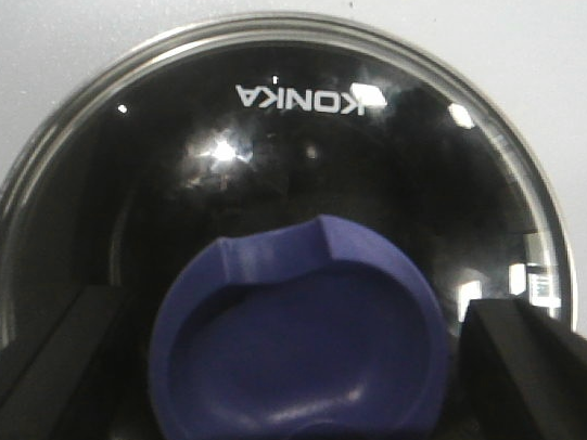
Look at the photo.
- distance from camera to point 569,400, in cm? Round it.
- 8 centimetres
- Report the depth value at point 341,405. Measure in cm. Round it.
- 9 centimetres
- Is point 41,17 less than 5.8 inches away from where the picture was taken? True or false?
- false
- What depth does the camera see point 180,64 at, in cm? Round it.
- 15 centimetres
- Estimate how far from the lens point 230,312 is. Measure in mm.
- 90 millimetres
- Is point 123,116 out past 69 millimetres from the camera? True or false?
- true
